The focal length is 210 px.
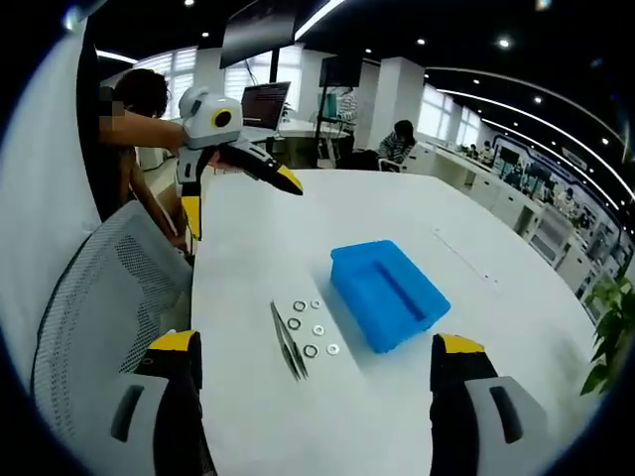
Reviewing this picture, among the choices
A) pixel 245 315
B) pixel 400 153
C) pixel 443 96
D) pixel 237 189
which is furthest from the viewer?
pixel 443 96

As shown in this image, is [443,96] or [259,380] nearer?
[259,380]

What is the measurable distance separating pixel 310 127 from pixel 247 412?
105.24 inches

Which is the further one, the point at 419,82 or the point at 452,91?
the point at 452,91

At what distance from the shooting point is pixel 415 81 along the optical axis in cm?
304.5

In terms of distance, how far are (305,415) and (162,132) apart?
0.417 meters

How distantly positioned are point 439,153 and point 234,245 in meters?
3.210

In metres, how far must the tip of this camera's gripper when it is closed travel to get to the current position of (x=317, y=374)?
0.127

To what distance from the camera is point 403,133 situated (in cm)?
191.8

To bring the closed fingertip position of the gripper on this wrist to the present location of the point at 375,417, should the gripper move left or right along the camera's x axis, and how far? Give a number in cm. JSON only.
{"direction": "right", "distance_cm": 5.9}

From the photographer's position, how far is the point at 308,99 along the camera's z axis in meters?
3.664

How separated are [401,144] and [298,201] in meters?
1.969

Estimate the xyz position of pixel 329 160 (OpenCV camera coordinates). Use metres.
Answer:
(0.125, -0.976, 2.387)

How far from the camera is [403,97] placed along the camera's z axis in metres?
3.228

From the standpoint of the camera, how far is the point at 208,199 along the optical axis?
0.522m

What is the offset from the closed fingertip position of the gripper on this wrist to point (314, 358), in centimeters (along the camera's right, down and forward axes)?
(-1.1, 8.1, 10.2)

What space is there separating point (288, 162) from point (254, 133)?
227.0cm

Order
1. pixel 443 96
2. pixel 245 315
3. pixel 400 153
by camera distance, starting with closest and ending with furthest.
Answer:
pixel 245 315, pixel 400 153, pixel 443 96

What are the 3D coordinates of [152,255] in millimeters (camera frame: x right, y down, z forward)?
(-255, 21, 245)

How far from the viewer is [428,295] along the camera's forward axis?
0.930 ft

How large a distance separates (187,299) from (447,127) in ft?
22.241

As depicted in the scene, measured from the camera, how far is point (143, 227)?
22.8 cm

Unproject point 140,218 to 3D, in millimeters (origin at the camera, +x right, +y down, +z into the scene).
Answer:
(-260, -33, 221)

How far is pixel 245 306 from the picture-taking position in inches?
10.87

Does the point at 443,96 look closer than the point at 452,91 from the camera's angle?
No

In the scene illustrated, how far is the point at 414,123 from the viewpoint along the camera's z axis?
3670mm

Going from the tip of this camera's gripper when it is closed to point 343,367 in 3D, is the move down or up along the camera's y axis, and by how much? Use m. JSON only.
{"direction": "down", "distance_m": 0.092}
